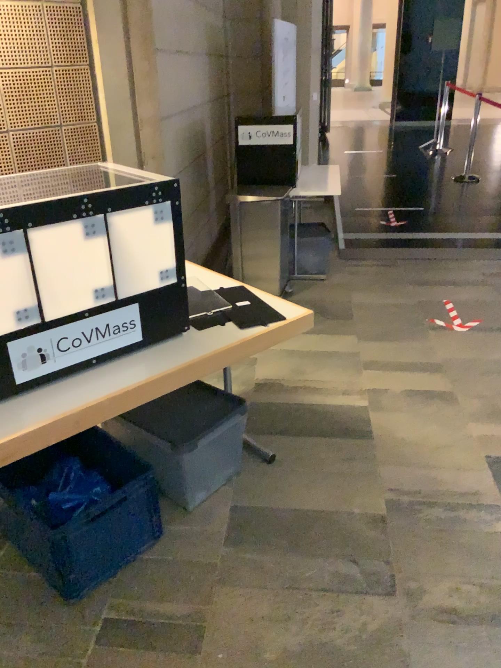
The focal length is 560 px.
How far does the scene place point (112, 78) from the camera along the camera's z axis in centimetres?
270

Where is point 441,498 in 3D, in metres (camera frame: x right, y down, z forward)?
(0.75, 0.67, 2.17)

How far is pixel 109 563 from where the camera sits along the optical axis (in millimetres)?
1871

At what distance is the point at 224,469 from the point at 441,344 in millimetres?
1706

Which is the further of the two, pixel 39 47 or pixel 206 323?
pixel 39 47

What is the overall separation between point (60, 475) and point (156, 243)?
3.31ft

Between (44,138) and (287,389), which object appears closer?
(44,138)

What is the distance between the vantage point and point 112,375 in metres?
1.66

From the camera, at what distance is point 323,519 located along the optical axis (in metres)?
2.09

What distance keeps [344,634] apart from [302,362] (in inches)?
66.3

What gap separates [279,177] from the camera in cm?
433

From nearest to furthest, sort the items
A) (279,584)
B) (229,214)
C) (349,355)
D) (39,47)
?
(279,584) → (39,47) → (349,355) → (229,214)

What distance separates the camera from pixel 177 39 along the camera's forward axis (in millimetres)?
4098

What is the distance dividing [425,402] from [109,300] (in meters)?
1.78

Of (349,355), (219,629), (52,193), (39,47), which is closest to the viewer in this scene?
(52,193)

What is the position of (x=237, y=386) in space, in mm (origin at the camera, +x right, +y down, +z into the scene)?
(-64, 319, 2977)

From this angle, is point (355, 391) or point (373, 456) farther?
point (355, 391)

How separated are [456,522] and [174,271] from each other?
1376mm

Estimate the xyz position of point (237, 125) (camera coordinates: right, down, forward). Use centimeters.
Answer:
(-9, -149, 412)

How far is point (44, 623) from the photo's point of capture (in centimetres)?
174

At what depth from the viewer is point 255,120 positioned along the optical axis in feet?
13.7

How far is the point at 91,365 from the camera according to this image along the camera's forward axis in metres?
1.71

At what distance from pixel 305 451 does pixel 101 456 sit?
34.8 inches
